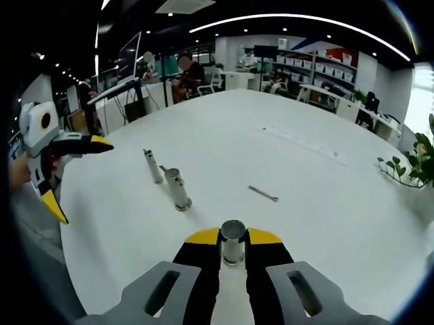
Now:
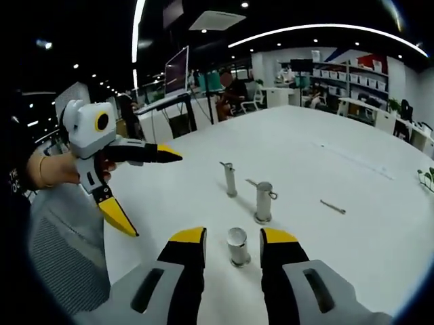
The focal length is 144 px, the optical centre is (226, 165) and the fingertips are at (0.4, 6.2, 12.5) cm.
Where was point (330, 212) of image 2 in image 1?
[259, 199]
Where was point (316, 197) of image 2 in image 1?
[246, 183]
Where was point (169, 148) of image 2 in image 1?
[102, 138]
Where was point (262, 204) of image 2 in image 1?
[175, 191]
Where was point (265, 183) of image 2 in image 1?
[173, 169]
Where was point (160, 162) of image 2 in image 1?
[94, 152]
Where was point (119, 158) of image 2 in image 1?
[62, 152]
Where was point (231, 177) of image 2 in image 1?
[152, 164]
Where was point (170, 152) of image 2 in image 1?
[102, 142]
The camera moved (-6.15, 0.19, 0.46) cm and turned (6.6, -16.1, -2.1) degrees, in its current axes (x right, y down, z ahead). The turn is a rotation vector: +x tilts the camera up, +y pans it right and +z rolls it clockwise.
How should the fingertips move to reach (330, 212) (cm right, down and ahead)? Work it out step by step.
Same point in image 1: (259, 199)
Lens distortion: too large to triangulate
Depth by eye ≈ 17.6 cm
Right of the camera ≈ 16.6 cm
Down from the camera ≈ 7.5 cm
Offset = (right, down, depth) − fingertips = (16.6, 7.5, 17.6) − (0.4, 6.2, 12.5) = (16.2, 1.3, 5.1) cm
Would closing now pinch that exact spot? no
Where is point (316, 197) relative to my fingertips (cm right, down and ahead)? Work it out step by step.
Same point in image 1: (246, 183)
Lens distortion: too large to triangulate
Depth by eye ≈ 21.0 cm
Right of the camera ≈ 15.6 cm
Down from the camera ≈ 5.5 cm
Offset = (right, down, depth) − fingertips = (15.6, 5.5, 21.0) − (0.4, 6.2, 12.5) = (15.2, -0.7, 8.5) cm
Would closing now pinch that exact spot? no
